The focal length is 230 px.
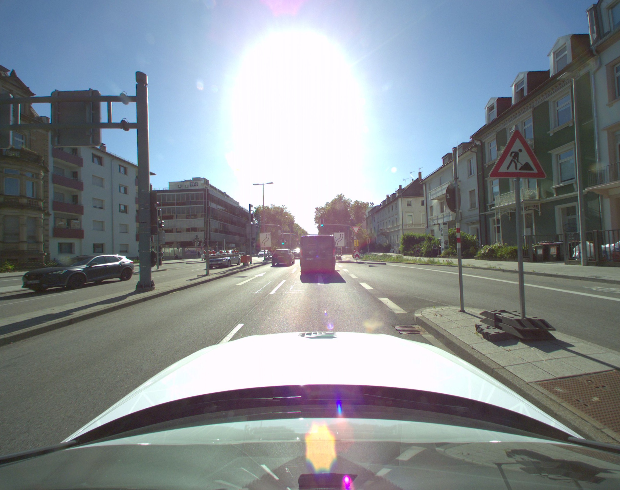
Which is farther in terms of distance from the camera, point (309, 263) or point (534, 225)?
point (534, 225)

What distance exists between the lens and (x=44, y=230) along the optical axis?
2239 centimetres

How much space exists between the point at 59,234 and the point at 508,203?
141 feet

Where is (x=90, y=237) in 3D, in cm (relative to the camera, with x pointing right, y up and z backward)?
(-2676, 70, -2771)

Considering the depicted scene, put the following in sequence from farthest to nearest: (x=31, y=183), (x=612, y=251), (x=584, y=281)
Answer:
1. (x=31, y=183)
2. (x=612, y=251)
3. (x=584, y=281)

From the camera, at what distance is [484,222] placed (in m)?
23.4

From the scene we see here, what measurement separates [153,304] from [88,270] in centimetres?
778

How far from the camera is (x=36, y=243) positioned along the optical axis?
69.5 ft

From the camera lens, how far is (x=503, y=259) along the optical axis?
15267mm

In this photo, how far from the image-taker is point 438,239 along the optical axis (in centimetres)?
3141

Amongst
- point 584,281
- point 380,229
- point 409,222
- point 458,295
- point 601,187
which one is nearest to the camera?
point 458,295

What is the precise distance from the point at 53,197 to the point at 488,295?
120 ft

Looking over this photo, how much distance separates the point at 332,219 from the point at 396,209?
29148 millimetres

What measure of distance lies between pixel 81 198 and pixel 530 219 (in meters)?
45.7

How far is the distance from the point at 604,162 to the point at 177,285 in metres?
23.5

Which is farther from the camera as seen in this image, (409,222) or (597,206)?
(409,222)

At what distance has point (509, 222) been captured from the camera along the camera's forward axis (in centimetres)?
2038

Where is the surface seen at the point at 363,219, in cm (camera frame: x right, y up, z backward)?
(1686, 805, -7893)

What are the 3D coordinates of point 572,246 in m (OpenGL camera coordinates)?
(12.51, -0.14, -11.23)

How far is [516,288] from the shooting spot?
269 inches

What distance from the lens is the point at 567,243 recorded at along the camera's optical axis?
13.2m

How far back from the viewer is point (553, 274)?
343 inches
